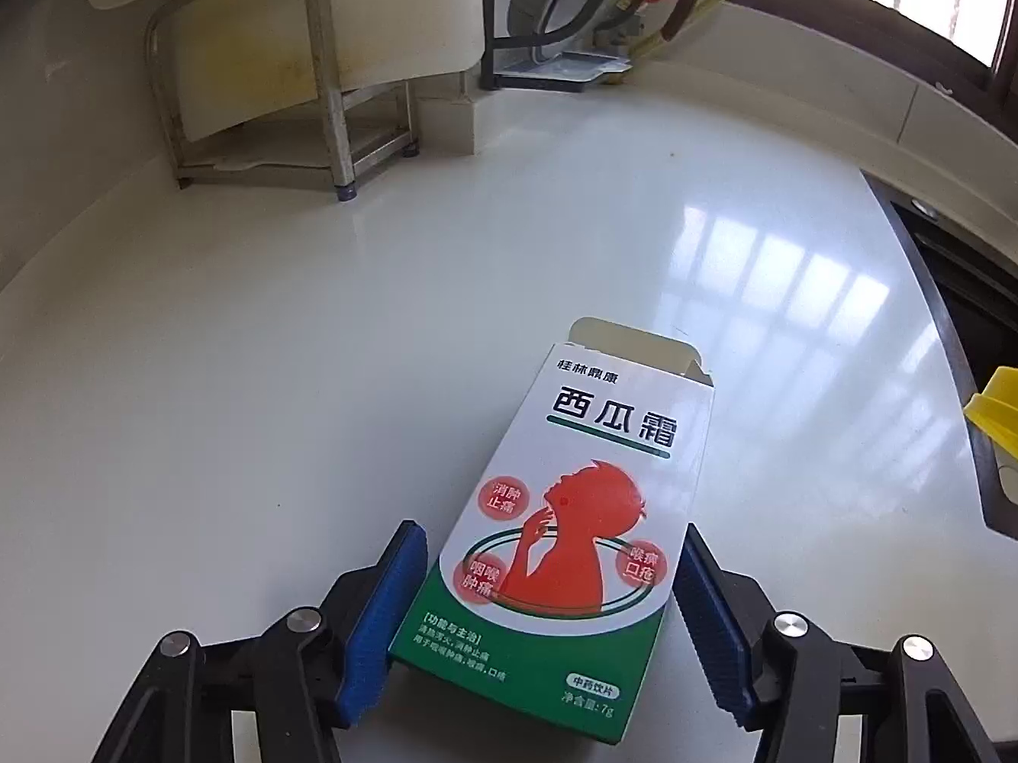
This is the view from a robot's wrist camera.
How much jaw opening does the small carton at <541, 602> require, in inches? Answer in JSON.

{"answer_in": 1.9}

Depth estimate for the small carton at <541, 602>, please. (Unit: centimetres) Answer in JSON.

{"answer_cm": 8.9}

